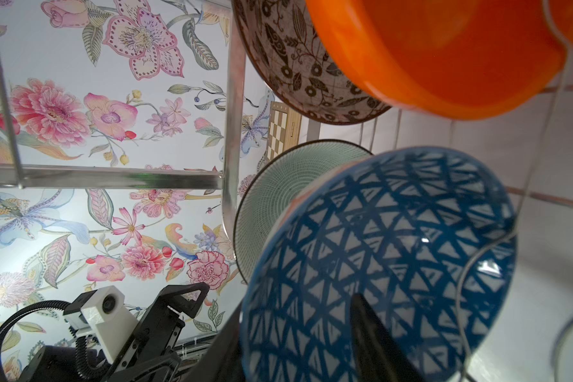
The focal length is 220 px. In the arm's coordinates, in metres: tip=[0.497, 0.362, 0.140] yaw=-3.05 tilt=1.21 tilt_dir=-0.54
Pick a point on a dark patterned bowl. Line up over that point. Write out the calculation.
Dark patterned bowl: pixel (294, 65)
Where the gripper would land: (411, 287)
Gap right in the picture ≈ -0.038 m
Gap up in the picture ≈ 0.133 m
Picture right, in the arm's axes = (cos(yaw), sin(yaw)) = (cos(-3.05), sin(-3.05)) = (-0.996, -0.091)
Picture up, in the arm's axes = (-sin(yaw), cos(yaw)) = (0.091, -0.996)
Move = gap right × picture right + gap up × picture up = -0.038 × (-0.996, -0.091) + 0.133 × (0.091, -0.996) = (0.050, -0.129) m
Target = tip + move = (0.497, 0.362) + (0.050, -0.129) = (0.547, 0.233) m
Length of the move = √(0.050² + (-0.129)²) = 0.138 m
Already lined up (within 0.02 m)? 0.138 ≥ 0.02, so no
